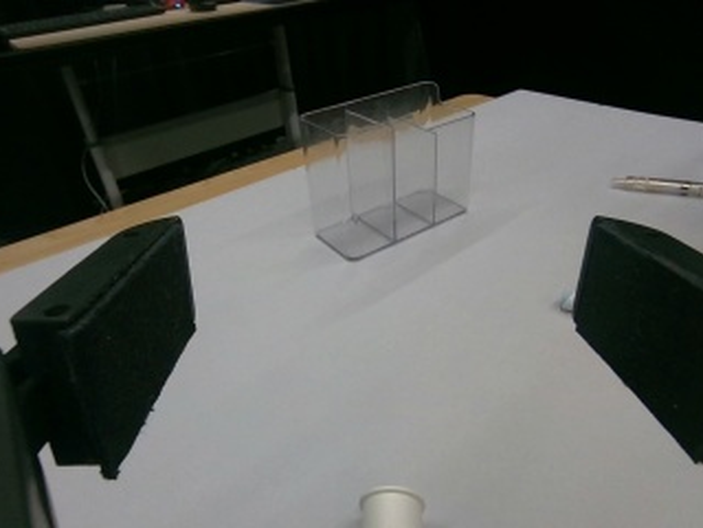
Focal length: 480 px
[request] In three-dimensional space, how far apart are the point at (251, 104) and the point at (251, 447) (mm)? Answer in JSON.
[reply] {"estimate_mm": 1847}
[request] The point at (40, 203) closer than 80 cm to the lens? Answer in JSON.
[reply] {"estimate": false}
